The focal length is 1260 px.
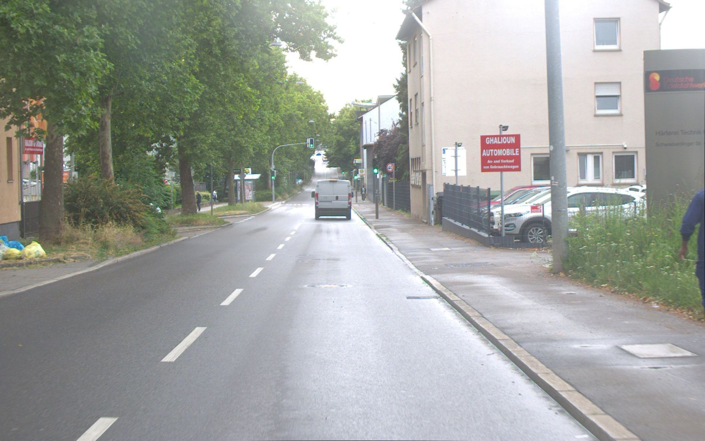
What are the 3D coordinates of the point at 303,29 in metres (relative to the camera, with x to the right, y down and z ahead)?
(-2.25, -8.85, 60.04)

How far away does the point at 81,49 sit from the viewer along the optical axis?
2531cm

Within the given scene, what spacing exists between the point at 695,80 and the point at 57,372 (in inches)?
569

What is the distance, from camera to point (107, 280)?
22.4m

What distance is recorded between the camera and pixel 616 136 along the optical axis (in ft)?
182

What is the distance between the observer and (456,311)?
16920 millimetres

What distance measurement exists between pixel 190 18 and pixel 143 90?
845cm

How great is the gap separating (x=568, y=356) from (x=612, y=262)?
8701mm

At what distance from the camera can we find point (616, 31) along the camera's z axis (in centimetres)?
5804

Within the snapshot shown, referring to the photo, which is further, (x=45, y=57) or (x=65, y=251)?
(x=65, y=251)

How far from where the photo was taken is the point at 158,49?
119 feet

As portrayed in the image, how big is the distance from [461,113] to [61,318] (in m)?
41.0

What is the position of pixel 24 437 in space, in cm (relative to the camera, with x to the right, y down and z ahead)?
(-208, 140, 801)

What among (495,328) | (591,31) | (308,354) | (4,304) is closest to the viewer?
(308,354)

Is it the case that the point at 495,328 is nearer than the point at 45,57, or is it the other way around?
the point at 495,328

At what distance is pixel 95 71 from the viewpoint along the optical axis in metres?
25.5

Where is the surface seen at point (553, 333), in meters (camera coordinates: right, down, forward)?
(2.12, 1.22, 13.13)

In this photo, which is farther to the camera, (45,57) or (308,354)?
(45,57)

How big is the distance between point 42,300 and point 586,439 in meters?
11.9

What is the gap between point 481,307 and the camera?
16.7 meters

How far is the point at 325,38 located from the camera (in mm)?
62099

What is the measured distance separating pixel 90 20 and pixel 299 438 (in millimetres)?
18592

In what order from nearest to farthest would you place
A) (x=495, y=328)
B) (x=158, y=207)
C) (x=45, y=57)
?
(x=495, y=328), (x=45, y=57), (x=158, y=207)
